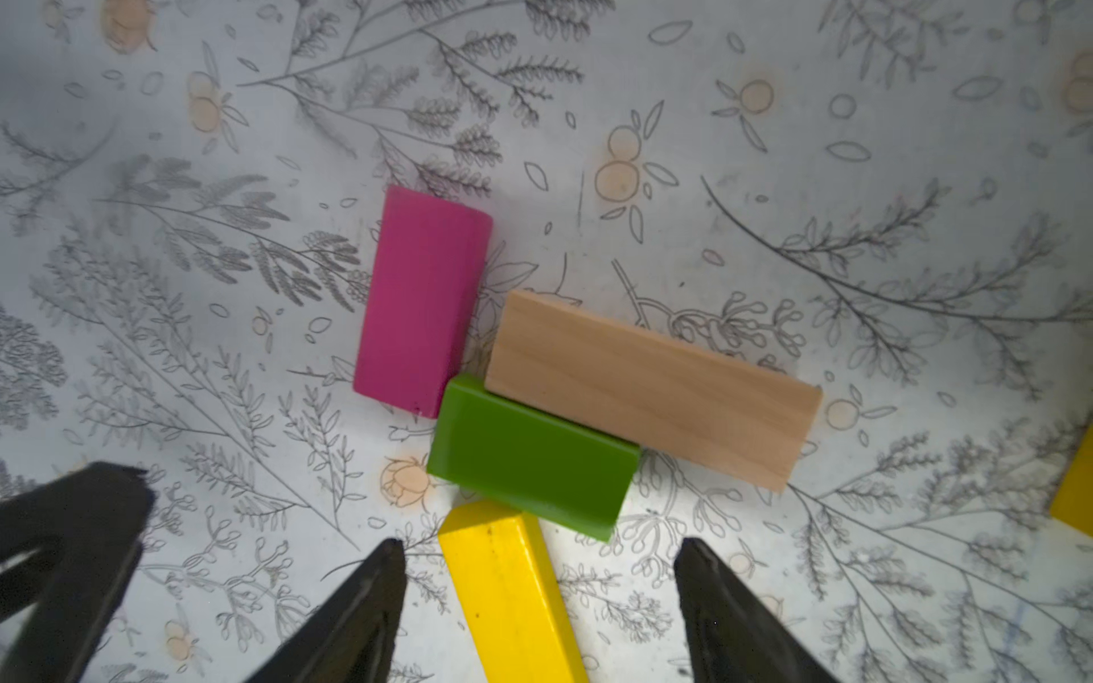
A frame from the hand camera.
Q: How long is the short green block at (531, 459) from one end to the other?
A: 6.0 centimetres
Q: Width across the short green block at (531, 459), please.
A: 3.0 centimetres
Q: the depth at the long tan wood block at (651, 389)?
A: 10.8 centimetres
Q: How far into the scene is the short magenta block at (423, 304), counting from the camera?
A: 11.3 centimetres
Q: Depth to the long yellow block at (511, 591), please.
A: 12.3 centimetres
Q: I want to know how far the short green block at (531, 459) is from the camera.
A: 11.6 centimetres
